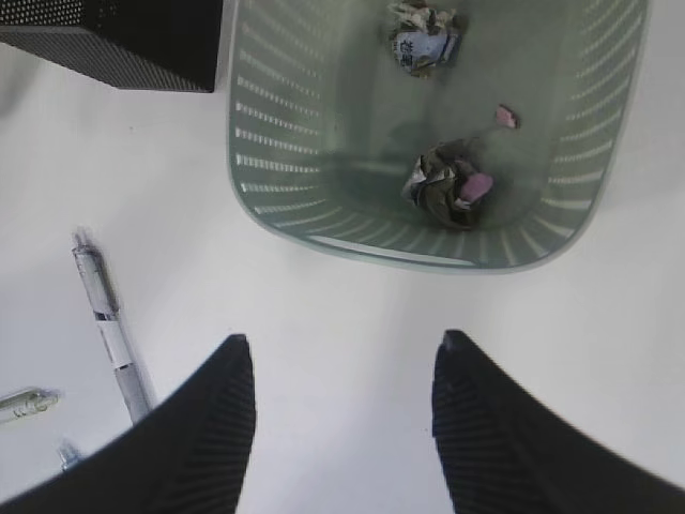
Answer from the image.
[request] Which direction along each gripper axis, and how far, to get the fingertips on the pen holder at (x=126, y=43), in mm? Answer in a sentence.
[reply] In gripper coordinates, the offset from the fingertips to the pen holder is 97 millimeters to the left, 53 millimeters up and 168 millimeters forward.
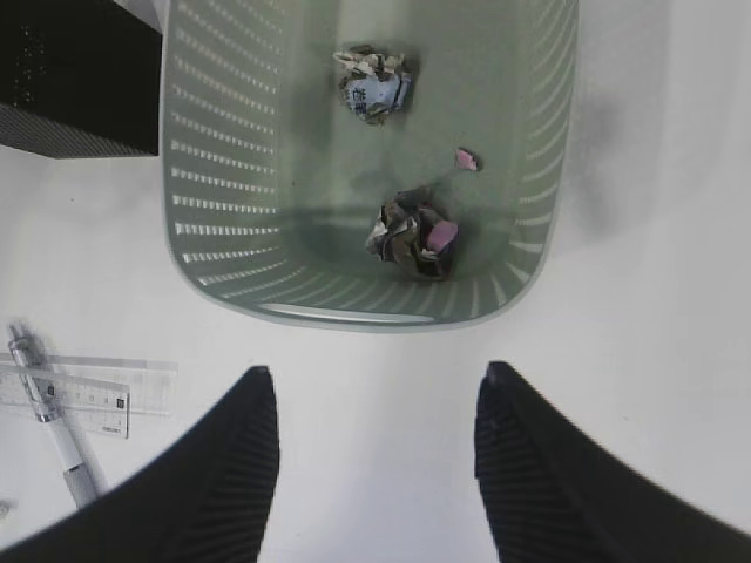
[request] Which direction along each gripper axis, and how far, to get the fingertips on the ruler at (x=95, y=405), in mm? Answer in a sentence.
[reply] In gripper coordinates, the offset from the fingertips to the ruler at (x=95, y=405) is 158 millimeters to the left, 144 millimeters down and 178 millimeters forward.
